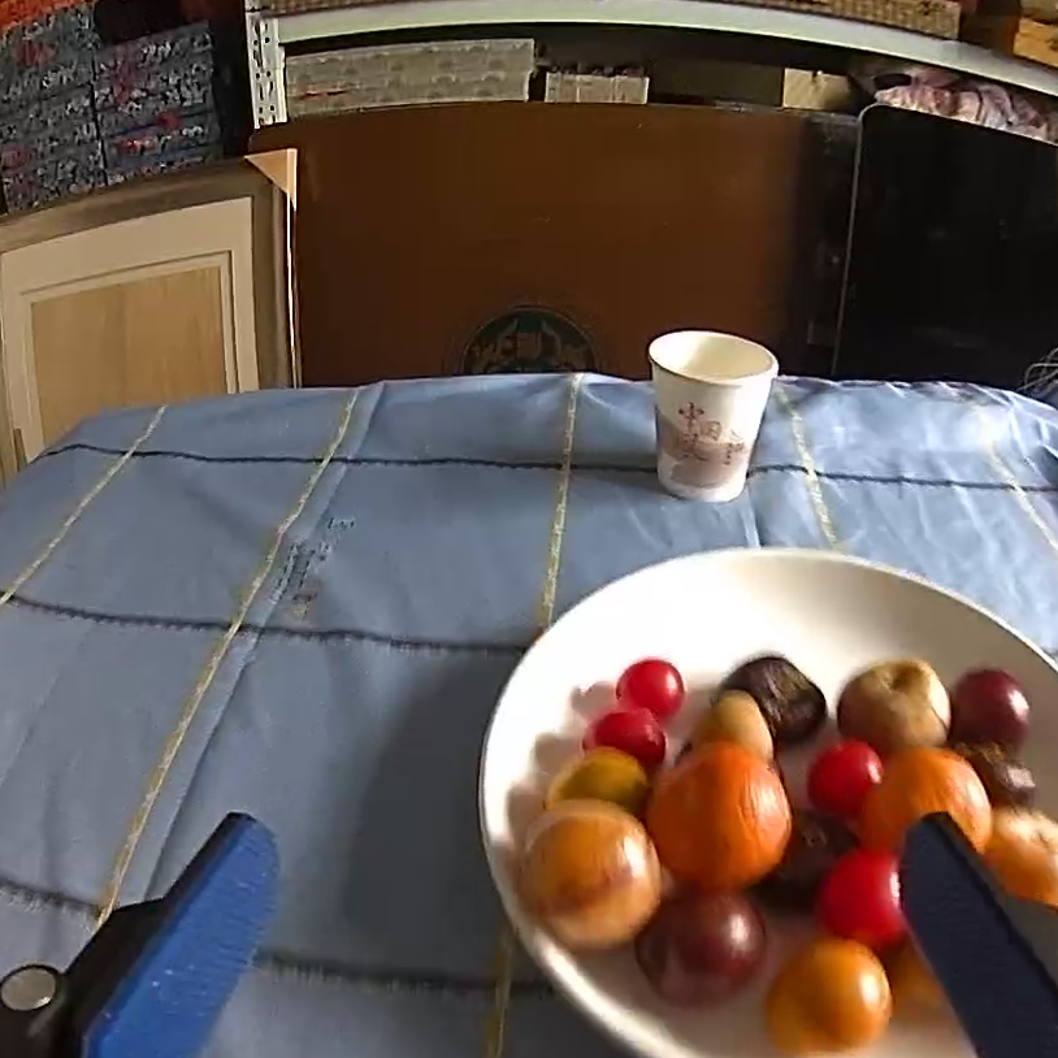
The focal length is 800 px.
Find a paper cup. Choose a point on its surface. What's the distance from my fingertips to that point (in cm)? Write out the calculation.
Where the fingertips would meet: pixel (585, 815), depth ≈ 13.1 cm
Paper cup: pixel (710, 380), depth ≈ 41.1 cm
Ahead = object depth - fingertip depth = 41.1 - 13.1 = 28.0 cm
Right of the fingertips ≈ 6.6 cm
Down from the fingertips ≈ -15.6 cm
Total distance = √(ahead² + right² + down²) = √(28.0² + 6.6² + (-15.6)²) = 32.7 cm
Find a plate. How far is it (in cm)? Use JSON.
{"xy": [840, 614], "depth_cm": 36.4}
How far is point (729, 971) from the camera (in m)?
0.22
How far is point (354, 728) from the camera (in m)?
0.33
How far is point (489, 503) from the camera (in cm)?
46.1
